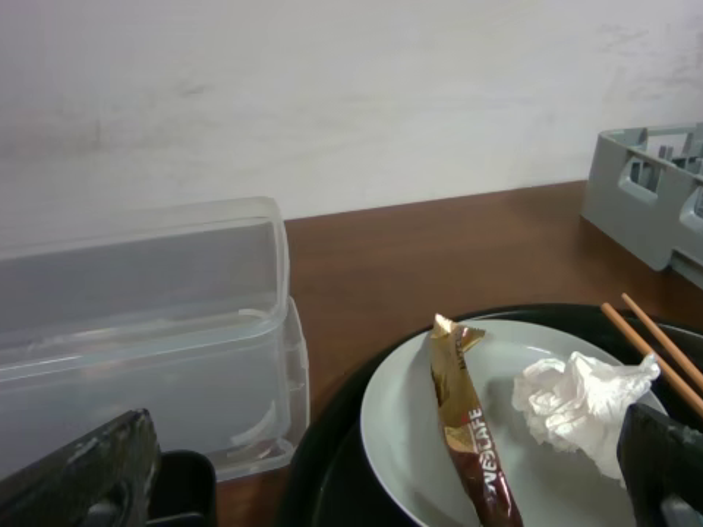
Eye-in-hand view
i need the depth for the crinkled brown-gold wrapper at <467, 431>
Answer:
0.266 m
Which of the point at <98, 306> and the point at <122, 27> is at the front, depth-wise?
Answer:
The point at <98, 306>
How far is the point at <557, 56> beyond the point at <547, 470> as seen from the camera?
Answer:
0.327 m
